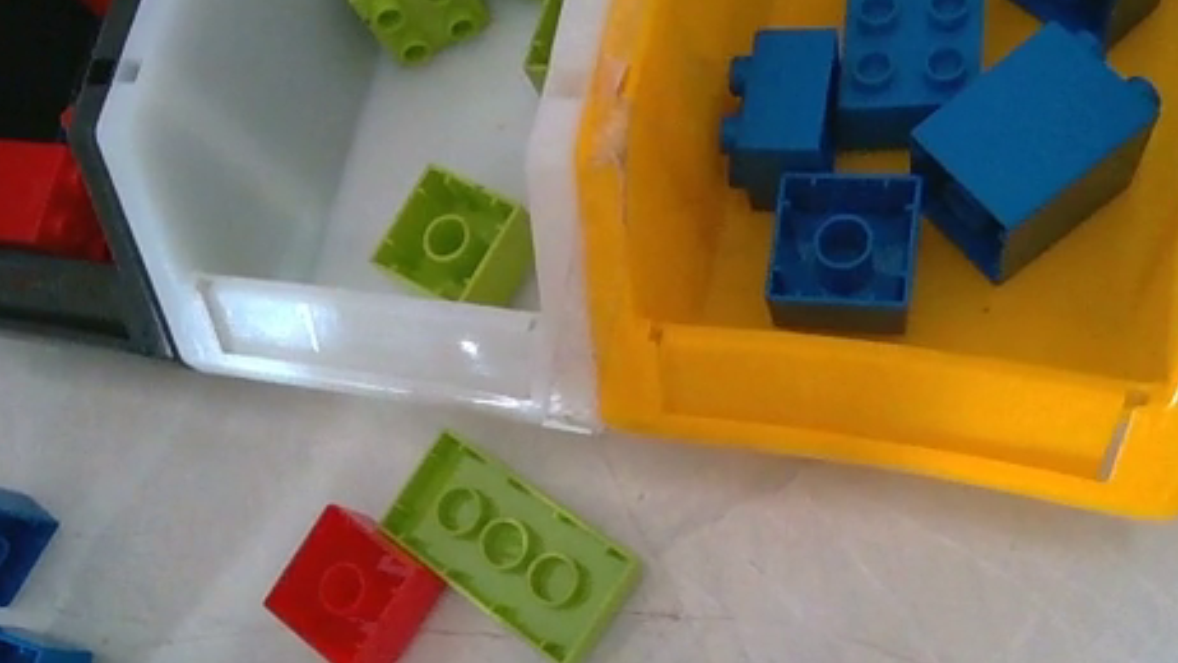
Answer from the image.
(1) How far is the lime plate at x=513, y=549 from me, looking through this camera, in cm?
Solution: Roughly 25.3cm.
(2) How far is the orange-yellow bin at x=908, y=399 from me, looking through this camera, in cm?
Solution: Roughly 19.8cm.
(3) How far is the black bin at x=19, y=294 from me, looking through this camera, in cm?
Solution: Roughly 28.8cm.
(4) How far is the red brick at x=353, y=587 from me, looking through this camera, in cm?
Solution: Roughly 25.0cm.
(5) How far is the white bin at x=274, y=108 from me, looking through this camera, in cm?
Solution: Roughly 27.1cm.
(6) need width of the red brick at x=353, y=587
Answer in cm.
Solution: The red brick at x=353, y=587: about 3.8cm.
